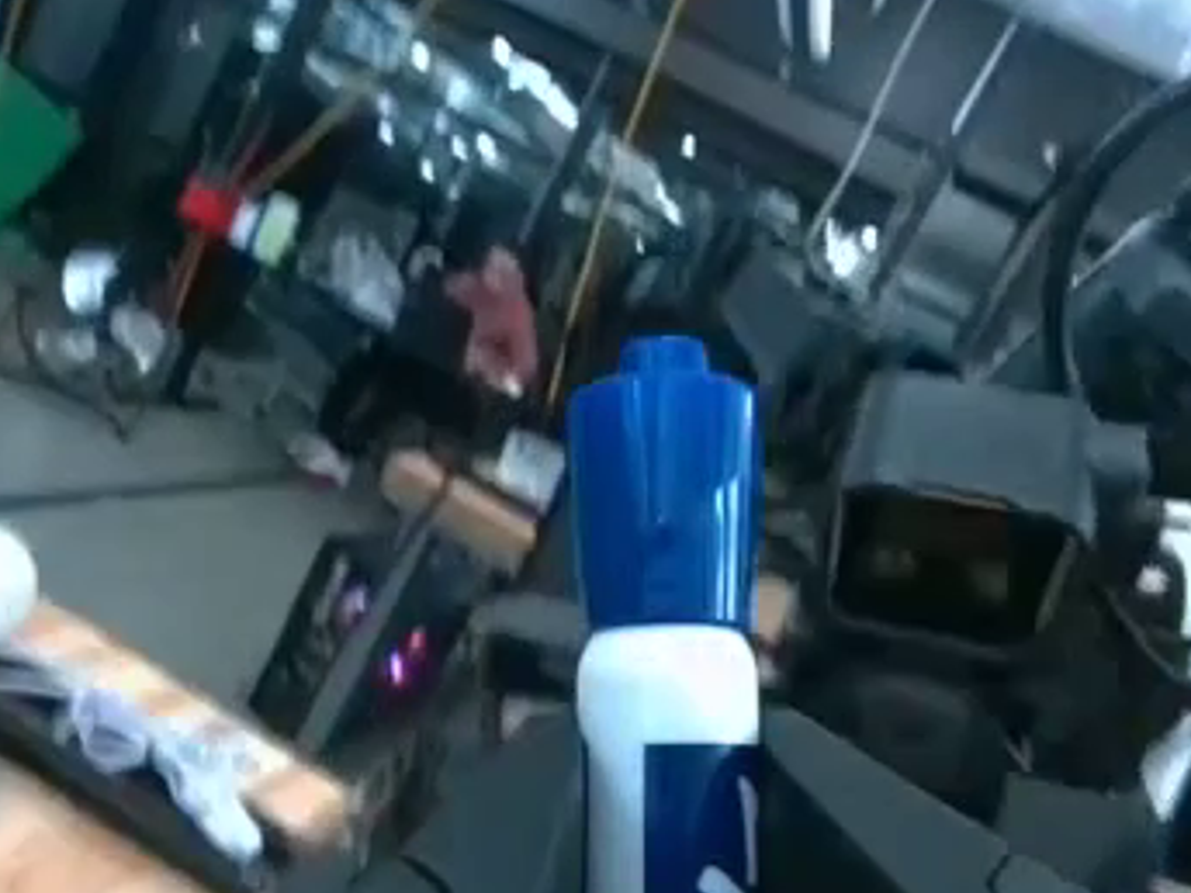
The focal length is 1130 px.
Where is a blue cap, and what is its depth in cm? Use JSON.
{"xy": [659, 427], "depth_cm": 9.9}
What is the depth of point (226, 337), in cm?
463.9
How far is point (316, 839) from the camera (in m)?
0.704
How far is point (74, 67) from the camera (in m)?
4.509
